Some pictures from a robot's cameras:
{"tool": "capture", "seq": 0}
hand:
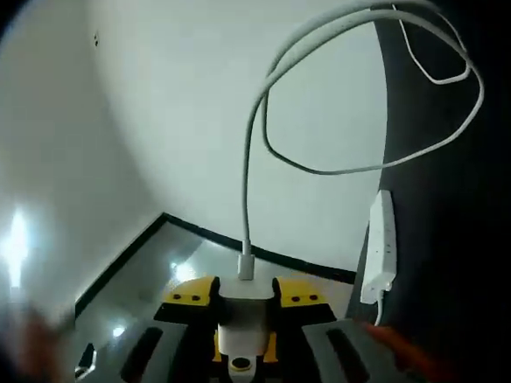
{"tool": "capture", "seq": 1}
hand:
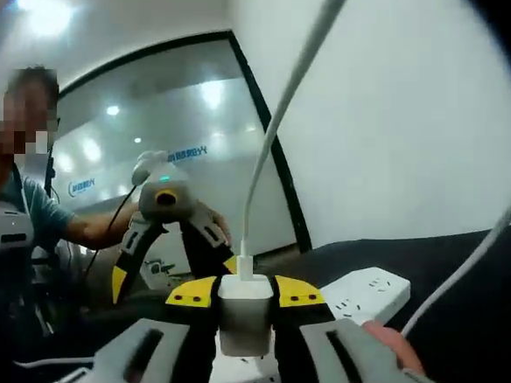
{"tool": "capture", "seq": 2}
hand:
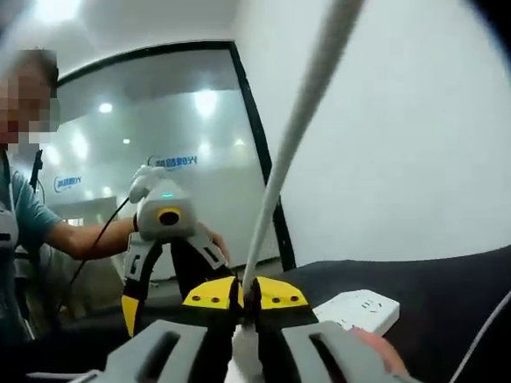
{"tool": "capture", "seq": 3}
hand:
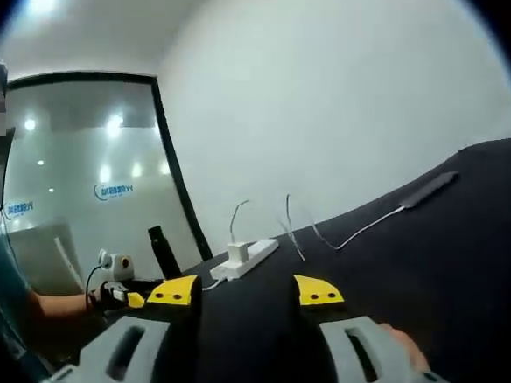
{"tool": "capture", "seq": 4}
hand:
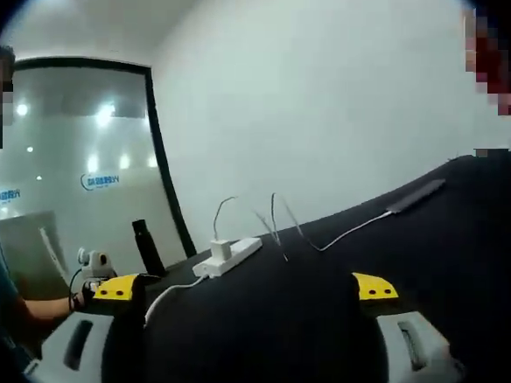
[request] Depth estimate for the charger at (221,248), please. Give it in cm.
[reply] 40.1 centimeters
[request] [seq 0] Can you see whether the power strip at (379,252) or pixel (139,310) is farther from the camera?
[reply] pixel (139,310)
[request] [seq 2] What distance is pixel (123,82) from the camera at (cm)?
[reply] 82.5 centimeters
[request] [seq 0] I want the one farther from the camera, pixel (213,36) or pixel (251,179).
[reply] pixel (251,179)
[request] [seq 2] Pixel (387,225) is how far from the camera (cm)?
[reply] 33.2 centimeters
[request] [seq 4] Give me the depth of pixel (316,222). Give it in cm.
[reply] 57.8 centimeters
